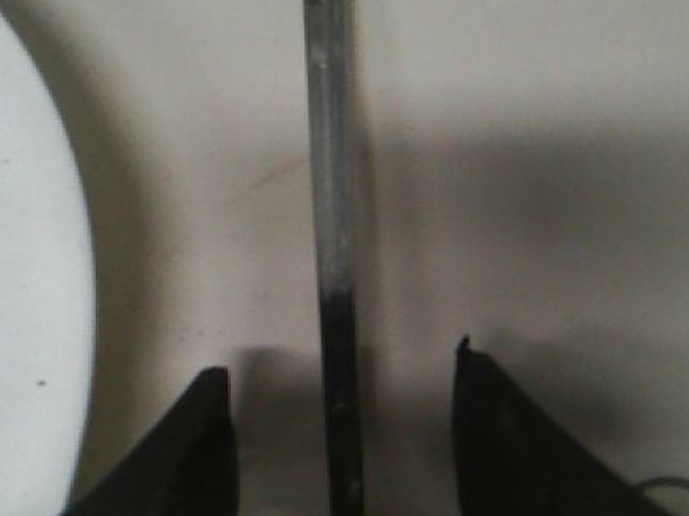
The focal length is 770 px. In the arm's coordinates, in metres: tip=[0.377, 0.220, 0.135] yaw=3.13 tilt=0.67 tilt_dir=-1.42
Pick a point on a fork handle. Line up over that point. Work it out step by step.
Fork handle: pixel (327, 160)
Going straight down, the gripper lands at: (360, 420)
Gap right in the picture: about -0.005 m
Gap up in the picture: about 0.047 m
Picture right, in the arm's axes = (cos(yaw), sin(yaw)) = (cos(3.13), sin(3.13)) = (-1.000, 0.012)
Picture up, in the arm's axes = (-sin(yaw), cos(yaw)) = (-0.012, -1.000)
Move = gap right * picture right + gap up * picture up = -0.005 * (-1.000, 0.012) + 0.047 * (-0.012, -1.000) = (0.004, -0.047) m
Goal = tip + move = (0.377, 0.220) + (0.004, -0.047) = (0.381, 0.173) m
Distance to move = sqrt(0.004^2 + (-0.047)^2) = 0.047 m
Lined up to begin with (within 0.02 m)? 0.047 >= 0.02, so no
